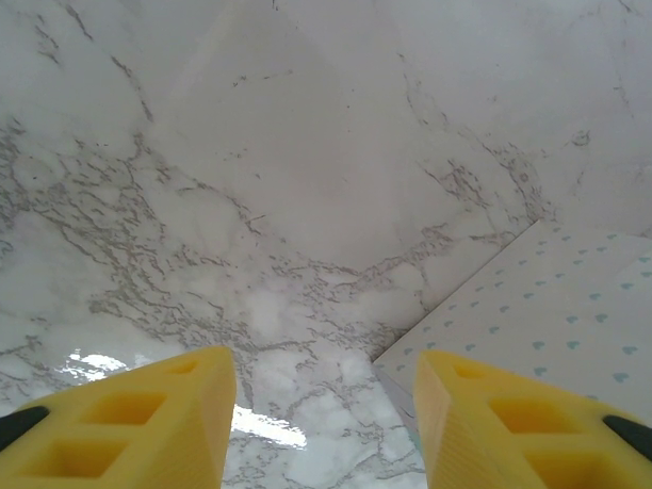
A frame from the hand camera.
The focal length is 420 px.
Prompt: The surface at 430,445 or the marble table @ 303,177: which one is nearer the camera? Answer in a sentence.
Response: Between the marble table @ 303,177 and the surface at 430,445, the nearer to the camera turns out to be the surface at 430,445.

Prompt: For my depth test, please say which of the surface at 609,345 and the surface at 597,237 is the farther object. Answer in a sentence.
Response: Of the surface at 609,345 and the surface at 597,237, the one sitting further away is the surface at 597,237.

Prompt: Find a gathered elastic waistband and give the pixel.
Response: There isn't a gathered elastic waistband in this view.

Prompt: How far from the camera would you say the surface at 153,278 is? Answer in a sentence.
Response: Measured from the camera, the surface at 153,278 is 131 millimeters away.

